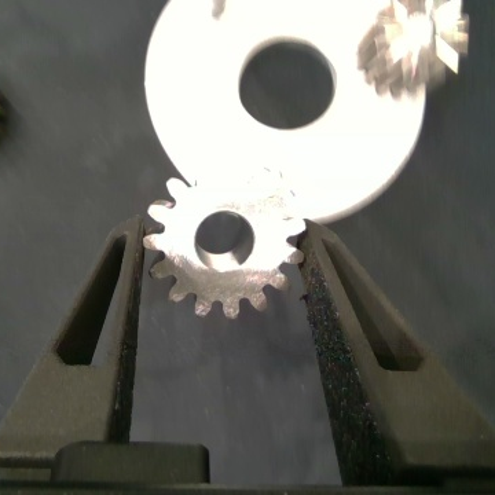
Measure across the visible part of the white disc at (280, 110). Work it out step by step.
Physical span ≈ 13.5 cm
Edges: (150, 110), (422, 110)
Span in pixels = 422 - 150 = 272 px
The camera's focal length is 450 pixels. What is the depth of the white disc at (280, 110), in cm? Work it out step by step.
Depth = focal length · physical span / span in pixels = 450 · 13.5 / 272 = 22.3 cm
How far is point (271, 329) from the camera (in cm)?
22.6
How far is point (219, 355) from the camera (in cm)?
22.5
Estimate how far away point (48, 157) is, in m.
0.23
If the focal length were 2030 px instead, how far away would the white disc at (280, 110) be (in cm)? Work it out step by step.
Depth = focal length · physical span / span in pixels = 2030 · 13.5 / 272 = 100.8 cm
